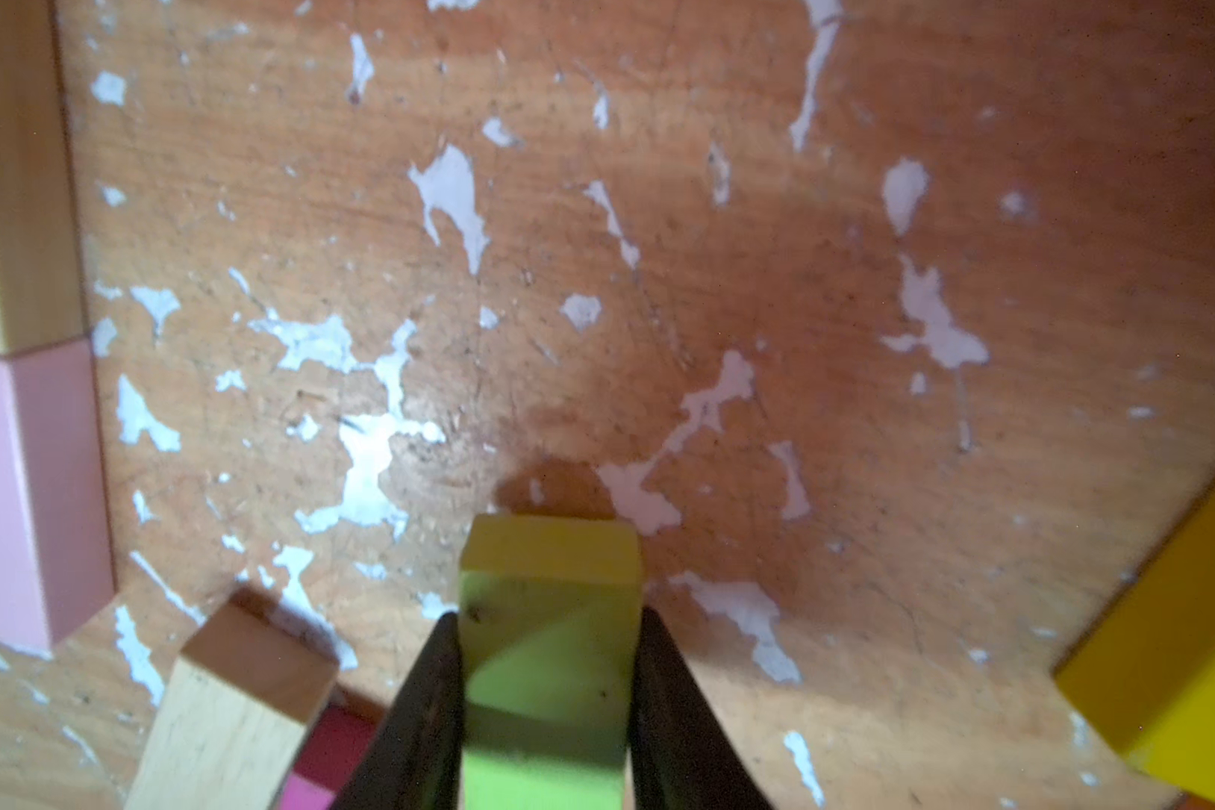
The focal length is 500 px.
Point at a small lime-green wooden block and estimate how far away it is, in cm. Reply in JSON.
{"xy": [552, 575], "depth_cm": 7.9}
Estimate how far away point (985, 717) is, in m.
0.097
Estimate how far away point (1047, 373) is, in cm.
8.0
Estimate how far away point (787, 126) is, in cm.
7.6
